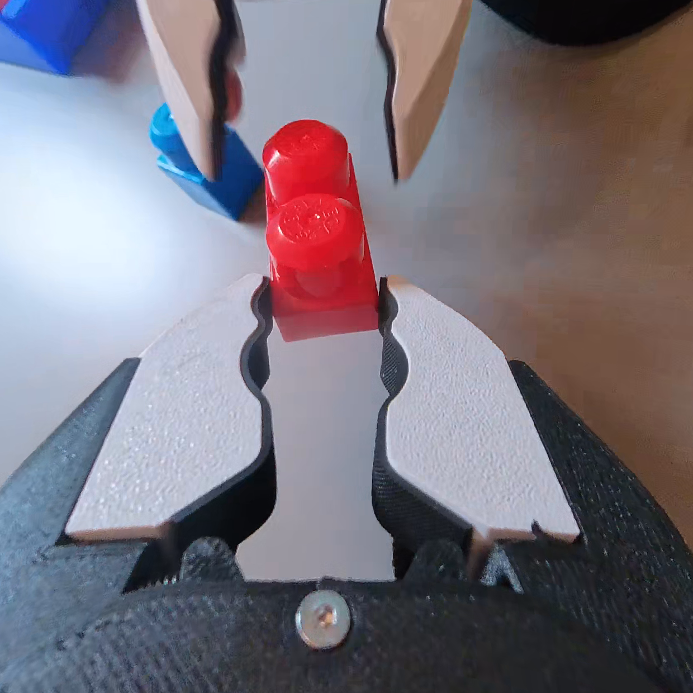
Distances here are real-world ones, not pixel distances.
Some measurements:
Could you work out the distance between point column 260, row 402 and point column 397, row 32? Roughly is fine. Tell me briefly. Looks like 11 cm.
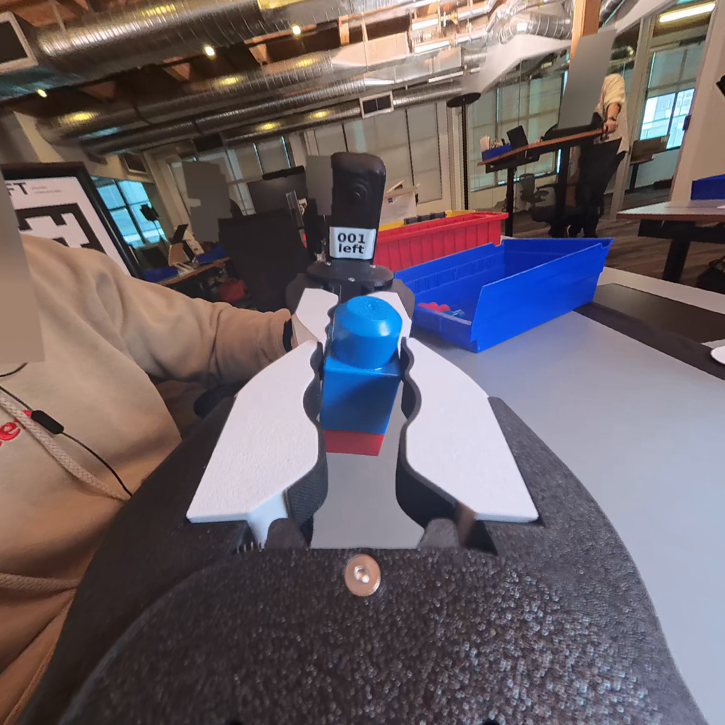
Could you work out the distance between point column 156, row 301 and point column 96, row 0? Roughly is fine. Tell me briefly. Looks like 471 cm.
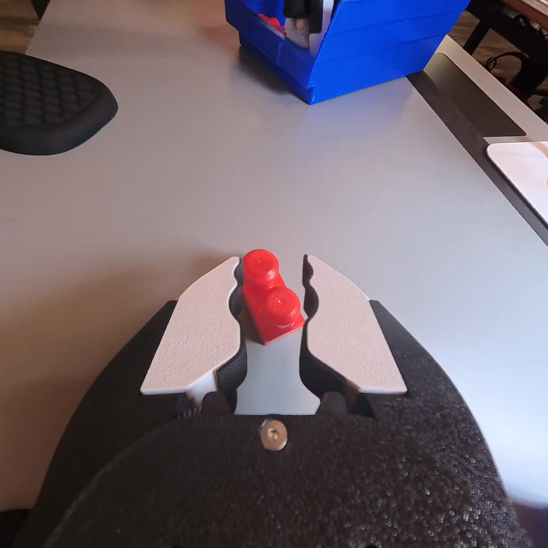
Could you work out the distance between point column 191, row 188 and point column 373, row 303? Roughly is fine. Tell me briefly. Looks like 21 cm.
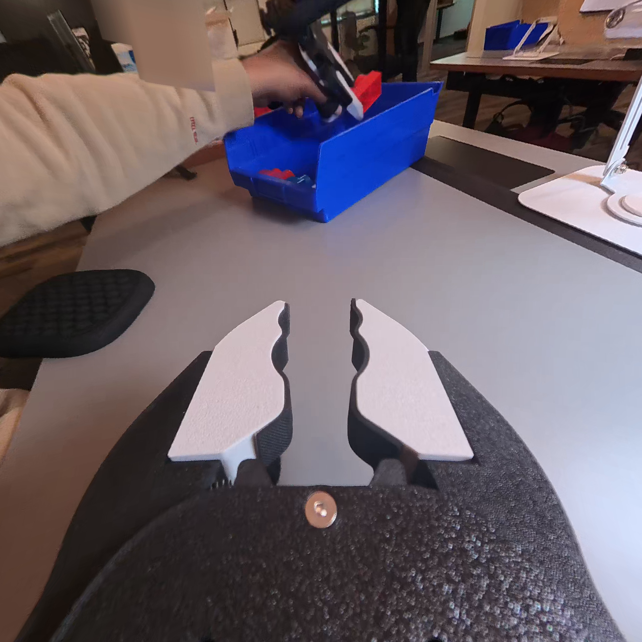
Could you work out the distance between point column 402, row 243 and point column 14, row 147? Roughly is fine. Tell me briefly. Looks like 40 cm.
